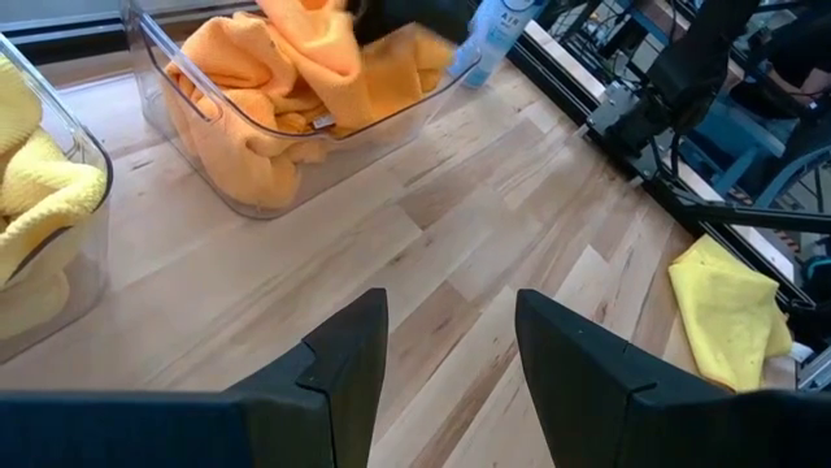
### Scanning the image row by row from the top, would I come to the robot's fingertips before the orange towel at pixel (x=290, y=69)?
no

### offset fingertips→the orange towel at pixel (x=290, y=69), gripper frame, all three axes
3.9 in to the left, 2.6 in up, 8.4 in forward

